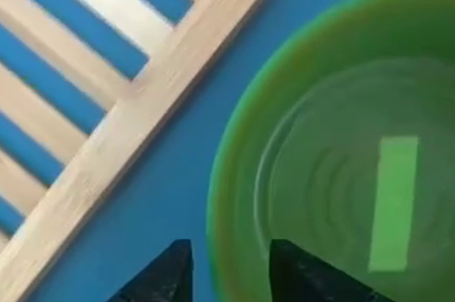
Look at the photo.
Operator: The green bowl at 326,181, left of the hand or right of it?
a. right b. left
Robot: a.
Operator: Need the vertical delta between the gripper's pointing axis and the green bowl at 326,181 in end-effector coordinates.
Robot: Up by 0.7cm
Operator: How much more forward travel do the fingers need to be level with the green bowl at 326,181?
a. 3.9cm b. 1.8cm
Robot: a.
